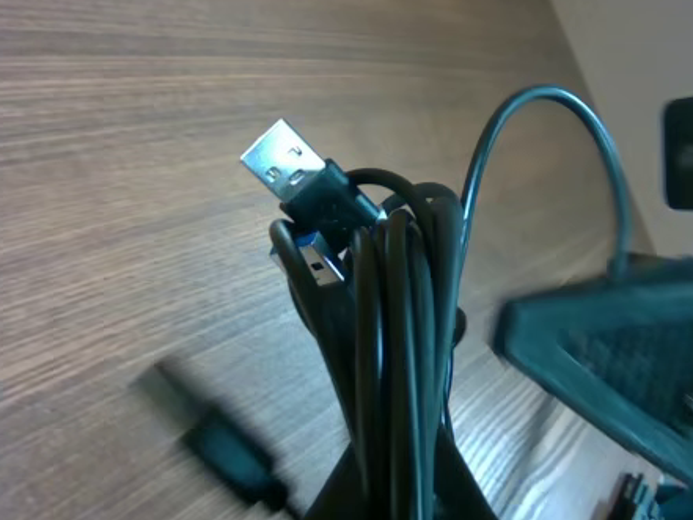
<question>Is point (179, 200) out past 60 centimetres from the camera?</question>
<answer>no</answer>
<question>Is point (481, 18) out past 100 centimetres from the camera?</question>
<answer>no</answer>
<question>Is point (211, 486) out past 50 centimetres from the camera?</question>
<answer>no</answer>
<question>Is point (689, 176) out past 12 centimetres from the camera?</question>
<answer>yes</answer>
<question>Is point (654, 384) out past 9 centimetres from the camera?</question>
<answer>yes</answer>
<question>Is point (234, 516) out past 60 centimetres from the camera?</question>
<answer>no</answer>
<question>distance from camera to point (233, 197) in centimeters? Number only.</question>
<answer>31.7</answer>
